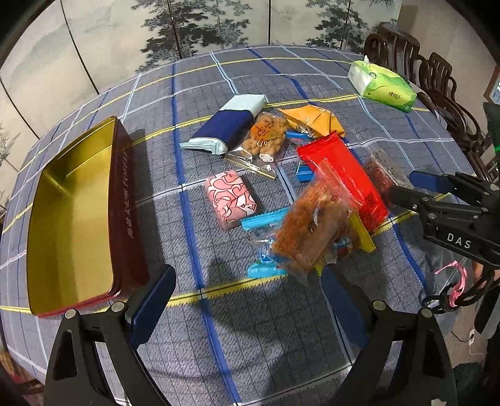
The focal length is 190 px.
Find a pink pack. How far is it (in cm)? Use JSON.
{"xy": [231, 198], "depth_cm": 15.8}
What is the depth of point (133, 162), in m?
0.215
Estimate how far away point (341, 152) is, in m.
0.175
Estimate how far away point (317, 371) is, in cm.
11.3
